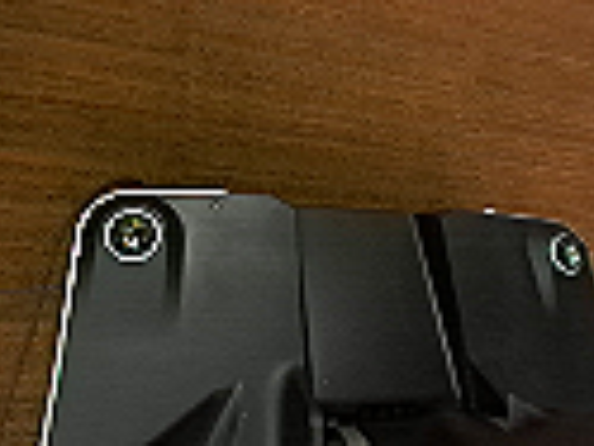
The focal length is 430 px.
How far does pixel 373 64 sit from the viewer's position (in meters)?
0.894

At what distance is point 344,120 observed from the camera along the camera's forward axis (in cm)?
85.5

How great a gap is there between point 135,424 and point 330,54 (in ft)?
2.440

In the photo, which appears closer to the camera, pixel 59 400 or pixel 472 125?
pixel 59 400

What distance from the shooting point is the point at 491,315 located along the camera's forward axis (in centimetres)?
51.2

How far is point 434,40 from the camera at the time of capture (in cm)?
94.0

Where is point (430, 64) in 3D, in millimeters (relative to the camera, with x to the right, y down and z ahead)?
(288, -345, 927)

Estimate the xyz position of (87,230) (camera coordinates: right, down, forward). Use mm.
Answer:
(-208, 7, 433)

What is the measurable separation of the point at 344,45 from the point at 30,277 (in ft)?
2.324

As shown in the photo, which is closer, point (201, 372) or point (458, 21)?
point (201, 372)

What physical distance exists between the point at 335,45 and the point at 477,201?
441 mm

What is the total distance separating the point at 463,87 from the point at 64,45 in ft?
2.587

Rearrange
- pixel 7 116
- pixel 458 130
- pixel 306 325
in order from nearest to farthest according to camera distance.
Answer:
pixel 306 325
pixel 7 116
pixel 458 130

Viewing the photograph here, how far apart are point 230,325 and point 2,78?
1.969ft

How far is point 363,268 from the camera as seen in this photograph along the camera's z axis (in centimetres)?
53.5

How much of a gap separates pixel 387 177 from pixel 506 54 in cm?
44.6

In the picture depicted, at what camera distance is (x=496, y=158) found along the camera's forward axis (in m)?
0.934

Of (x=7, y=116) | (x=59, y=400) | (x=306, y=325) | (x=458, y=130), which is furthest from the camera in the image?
(x=458, y=130)

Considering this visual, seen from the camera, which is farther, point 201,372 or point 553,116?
point 553,116

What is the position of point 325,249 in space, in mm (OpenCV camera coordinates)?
(35, 32, 534)

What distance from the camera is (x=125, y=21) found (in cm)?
78.1

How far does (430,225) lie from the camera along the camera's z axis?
1.846 ft

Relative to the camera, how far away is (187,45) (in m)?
0.801
